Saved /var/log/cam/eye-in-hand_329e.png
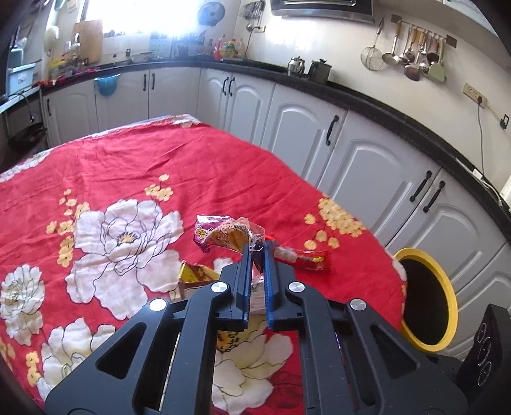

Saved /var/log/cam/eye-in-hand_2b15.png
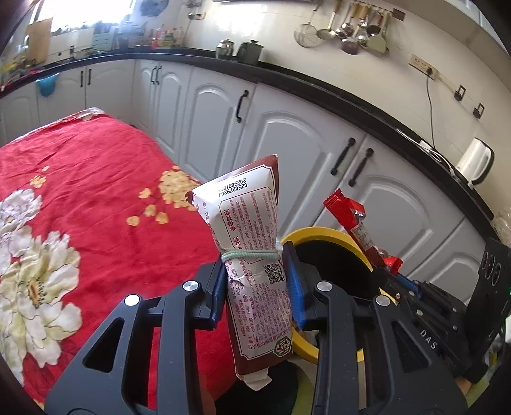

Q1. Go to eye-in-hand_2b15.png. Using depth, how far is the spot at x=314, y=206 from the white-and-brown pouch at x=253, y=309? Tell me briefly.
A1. approx 0.591 metres

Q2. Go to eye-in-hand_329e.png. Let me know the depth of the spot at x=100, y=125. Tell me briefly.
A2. Close to 1.000 metres.

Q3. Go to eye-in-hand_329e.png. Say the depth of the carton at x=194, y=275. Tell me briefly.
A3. Estimated at 0.143 metres.

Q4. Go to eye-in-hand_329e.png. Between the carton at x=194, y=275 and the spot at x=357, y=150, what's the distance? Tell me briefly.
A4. Close to 0.696 metres.

